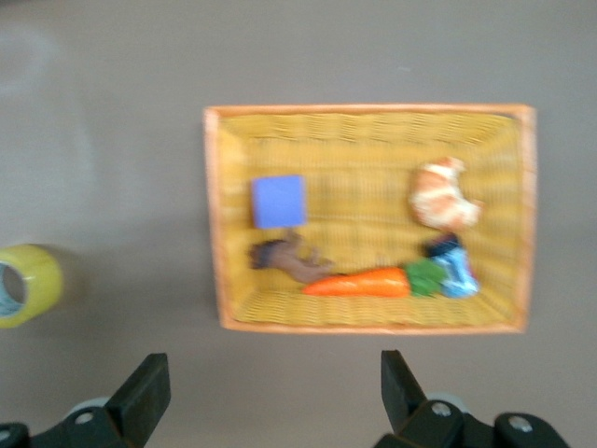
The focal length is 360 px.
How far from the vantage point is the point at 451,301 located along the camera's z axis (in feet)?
1.64

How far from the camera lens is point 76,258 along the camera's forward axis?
0.52m

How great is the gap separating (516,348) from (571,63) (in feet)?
1.32

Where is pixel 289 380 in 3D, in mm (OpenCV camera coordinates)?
(-16, 229, 531)

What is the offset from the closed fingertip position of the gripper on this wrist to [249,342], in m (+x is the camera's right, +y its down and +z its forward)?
(-0.064, 0.111, 0.364)

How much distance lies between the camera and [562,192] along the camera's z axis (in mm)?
497

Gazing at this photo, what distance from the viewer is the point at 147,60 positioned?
49.5cm

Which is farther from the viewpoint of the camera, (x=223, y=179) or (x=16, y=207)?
(x=16, y=207)

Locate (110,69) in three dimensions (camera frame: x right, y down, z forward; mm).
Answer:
(-265, -217, 497)

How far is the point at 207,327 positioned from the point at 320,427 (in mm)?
225

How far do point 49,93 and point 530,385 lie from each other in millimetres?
809

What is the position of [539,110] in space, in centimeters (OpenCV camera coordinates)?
(32.5, -15.6, 48.7)

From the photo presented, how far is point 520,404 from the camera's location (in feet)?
1.74

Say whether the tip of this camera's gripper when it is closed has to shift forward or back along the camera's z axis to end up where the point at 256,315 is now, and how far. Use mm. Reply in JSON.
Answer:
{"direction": "forward", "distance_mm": 315}

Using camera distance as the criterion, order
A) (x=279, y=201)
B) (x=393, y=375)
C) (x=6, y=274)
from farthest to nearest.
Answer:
(x=6, y=274), (x=279, y=201), (x=393, y=375)

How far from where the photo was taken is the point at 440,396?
0.53 m

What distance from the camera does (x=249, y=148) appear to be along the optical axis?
0.50m

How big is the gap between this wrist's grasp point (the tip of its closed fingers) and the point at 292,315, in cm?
32.1

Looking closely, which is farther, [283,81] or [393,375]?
[283,81]

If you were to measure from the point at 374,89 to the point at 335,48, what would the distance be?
7.7cm

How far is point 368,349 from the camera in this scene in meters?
0.53

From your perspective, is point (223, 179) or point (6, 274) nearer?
point (223, 179)

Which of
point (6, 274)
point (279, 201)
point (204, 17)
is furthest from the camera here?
point (6, 274)

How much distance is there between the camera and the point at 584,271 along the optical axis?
508 millimetres

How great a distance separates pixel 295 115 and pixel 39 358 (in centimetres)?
52.2

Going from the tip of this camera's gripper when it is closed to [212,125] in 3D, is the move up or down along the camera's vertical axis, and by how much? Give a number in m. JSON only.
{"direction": "up", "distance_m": 0.178}

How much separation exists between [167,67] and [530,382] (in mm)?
688
